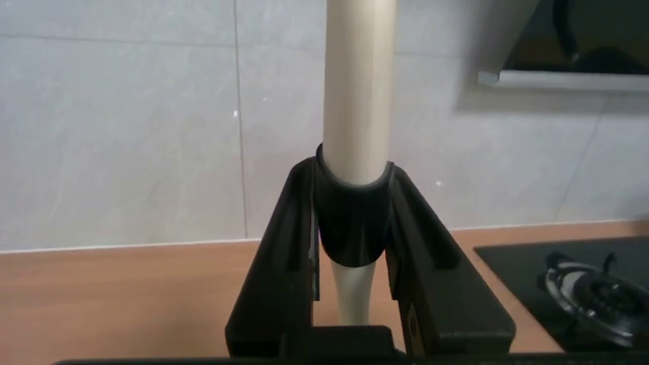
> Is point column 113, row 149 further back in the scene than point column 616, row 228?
no
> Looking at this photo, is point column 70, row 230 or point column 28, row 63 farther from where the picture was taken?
point column 70, row 230
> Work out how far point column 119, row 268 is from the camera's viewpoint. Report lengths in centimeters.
~59.1 centimetres
